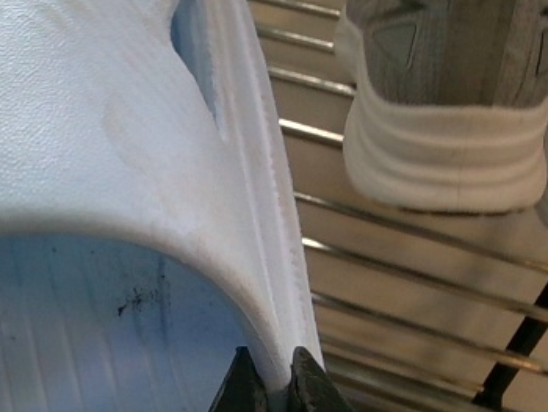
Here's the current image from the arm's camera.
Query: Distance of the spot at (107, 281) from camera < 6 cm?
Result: no
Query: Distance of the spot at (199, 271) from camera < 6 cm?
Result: no
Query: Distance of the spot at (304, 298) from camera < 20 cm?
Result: yes
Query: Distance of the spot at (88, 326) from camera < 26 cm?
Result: yes
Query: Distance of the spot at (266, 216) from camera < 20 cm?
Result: yes
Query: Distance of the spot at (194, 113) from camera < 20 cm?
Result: yes
